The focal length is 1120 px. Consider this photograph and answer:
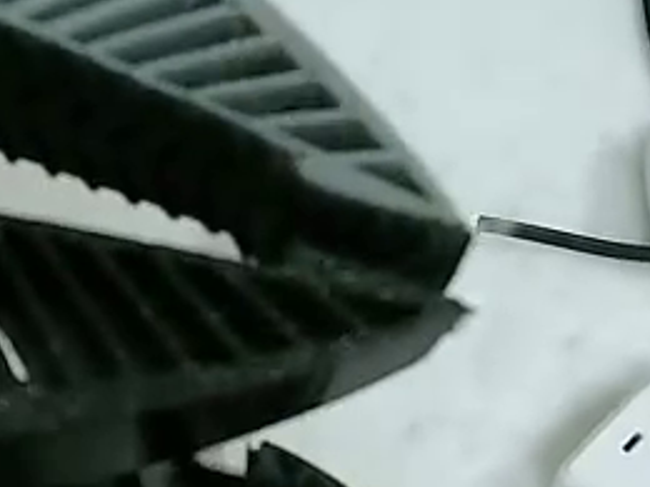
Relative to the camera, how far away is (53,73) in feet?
0.29

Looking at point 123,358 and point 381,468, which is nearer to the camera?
point 123,358

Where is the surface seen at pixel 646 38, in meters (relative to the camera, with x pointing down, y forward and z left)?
(-0.069, 0.398, -0.108)

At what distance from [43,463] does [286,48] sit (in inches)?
1.56

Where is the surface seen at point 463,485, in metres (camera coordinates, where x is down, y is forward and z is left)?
(0.062, 0.289, -0.036)

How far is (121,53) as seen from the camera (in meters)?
0.09

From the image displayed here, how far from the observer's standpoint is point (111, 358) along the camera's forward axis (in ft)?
0.27

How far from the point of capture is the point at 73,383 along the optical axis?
0.08m

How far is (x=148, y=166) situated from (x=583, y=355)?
0.24 metres

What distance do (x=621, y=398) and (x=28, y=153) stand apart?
0.790 ft

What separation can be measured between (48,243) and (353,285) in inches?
0.98

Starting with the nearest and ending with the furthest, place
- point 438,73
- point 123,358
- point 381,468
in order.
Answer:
point 123,358 → point 381,468 → point 438,73

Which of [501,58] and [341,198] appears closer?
[341,198]

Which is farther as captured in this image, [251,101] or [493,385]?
[493,385]

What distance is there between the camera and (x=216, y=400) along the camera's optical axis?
83 millimetres

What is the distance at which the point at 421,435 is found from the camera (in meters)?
0.30

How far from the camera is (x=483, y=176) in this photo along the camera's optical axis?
0.36m

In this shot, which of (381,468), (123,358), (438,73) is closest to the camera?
(123,358)

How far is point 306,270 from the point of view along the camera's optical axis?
0.09 m

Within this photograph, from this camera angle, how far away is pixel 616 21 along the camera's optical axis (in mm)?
404

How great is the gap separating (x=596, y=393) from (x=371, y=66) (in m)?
0.14

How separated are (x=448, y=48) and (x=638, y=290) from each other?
0.11 meters

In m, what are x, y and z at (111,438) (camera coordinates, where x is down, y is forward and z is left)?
(0.014, 0.080, 0.015)
